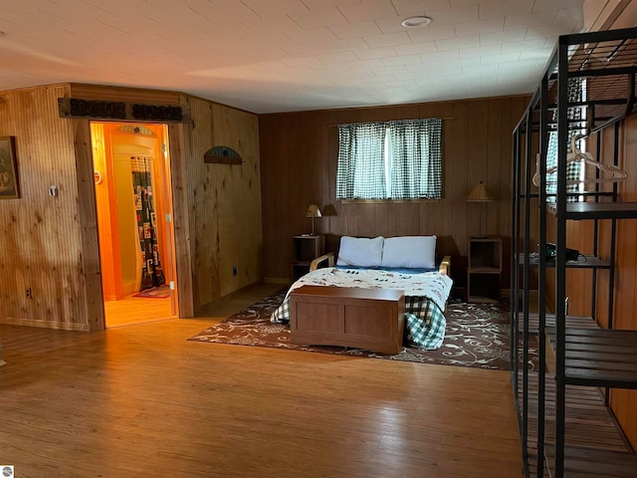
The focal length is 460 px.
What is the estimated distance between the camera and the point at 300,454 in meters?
2.48

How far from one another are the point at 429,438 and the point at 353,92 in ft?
12.5

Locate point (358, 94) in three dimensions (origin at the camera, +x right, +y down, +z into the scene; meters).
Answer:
(0.47, -1.68, 5.31)

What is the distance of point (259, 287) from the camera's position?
657 cm

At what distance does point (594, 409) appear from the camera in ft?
8.60

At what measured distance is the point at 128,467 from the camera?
7.83 ft

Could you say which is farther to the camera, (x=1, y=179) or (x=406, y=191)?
(x=406, y=191)

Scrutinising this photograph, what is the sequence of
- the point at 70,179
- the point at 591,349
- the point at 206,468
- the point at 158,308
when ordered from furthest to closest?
the point at 158,308 → the point at 70,179 → the point at 206,468 → the point at 591,349

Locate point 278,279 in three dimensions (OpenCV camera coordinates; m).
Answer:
(-0.60, 0.60, 6.88)

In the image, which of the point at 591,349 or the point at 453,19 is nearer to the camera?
the point at 591,349

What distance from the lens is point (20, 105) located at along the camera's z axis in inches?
184

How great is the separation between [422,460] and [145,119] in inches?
159

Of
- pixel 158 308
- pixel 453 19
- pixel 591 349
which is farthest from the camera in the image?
pixel 158 308

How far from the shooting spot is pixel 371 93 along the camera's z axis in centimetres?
527

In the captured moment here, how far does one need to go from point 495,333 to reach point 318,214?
9.26ft

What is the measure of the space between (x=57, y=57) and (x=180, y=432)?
2.92 metres

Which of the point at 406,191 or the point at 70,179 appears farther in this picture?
the point at 406,191

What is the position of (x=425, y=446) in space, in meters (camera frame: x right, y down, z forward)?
(0.59, 1.15, 2.54)

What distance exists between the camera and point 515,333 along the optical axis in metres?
2.76

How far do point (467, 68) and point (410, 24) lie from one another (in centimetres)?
145

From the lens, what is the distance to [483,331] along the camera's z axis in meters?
4.41

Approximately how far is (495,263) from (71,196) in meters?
4.86

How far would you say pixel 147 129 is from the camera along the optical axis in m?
6.70
